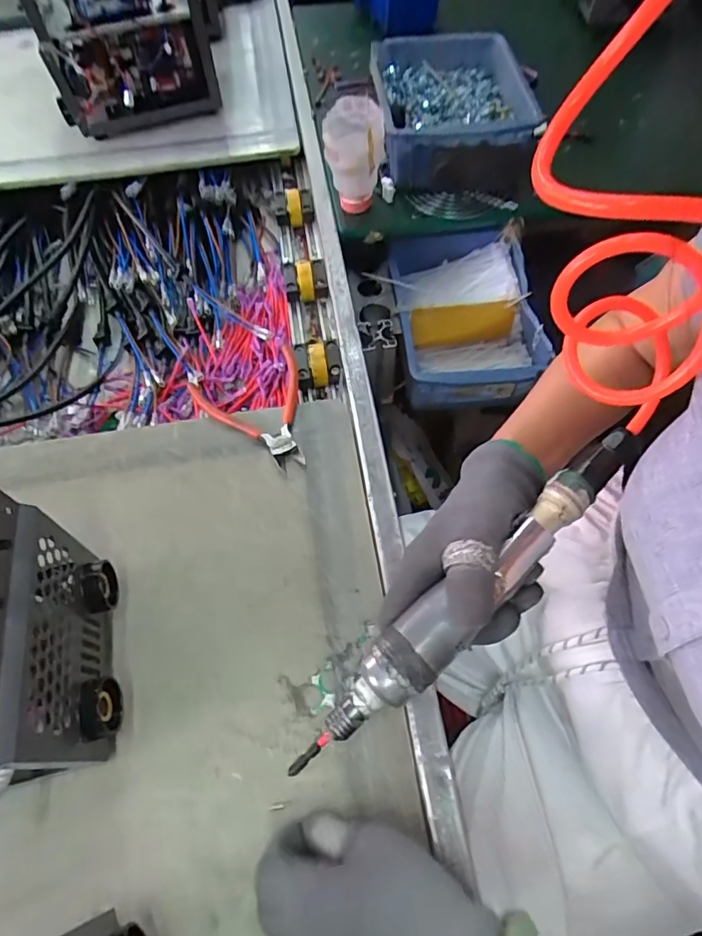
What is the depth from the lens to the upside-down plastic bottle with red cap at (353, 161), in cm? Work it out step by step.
Edges: (351, 94), (355, 215)
True size across the line of sight ≈ 13.9 cm
Size in pixels = √((355 − 351)² + (215 − 94)²) = 121 px
Focal length ≈ 520 px
Distance from the camera = focal length × true size ÷ size in pixels = 520 × 13.9 ÷ 121 = 59.7 cm
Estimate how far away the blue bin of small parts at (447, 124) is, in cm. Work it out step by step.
Edges: (383, 114), (544, 115)
True size across the line of sight ≈ 21.2 cm
Size in pixels = √((544 − 383)² + (115 − 114)²) = 161 px
Distance from the camera = focal length × true size ÷ size in pixels = 520 × 21.2 ÷ 161 = 68.5 cm
